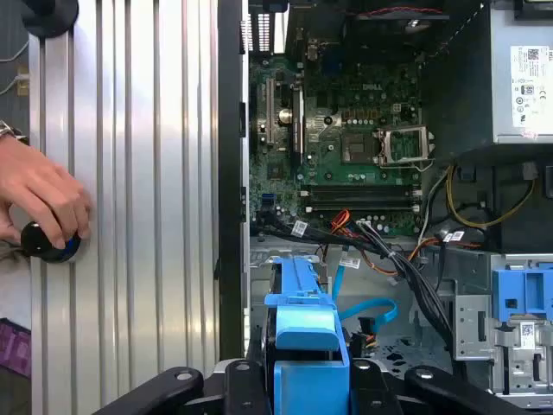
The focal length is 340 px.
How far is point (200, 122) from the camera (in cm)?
48.0
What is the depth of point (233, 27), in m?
0.30
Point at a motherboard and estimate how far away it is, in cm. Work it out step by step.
Position in the image: (337, 131)
Edge pixels: (328, 222), (341, 68)
Size in pixels = sqrt((341 - 328)**2 + (222 - 68)**2) = 155 px
Physical size ~ 21.1 cm
Distance from the camera = focal length * physical size / size in pixels = 340 * 21.1 / 155 = 46.3 cm
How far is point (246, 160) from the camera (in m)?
0.31
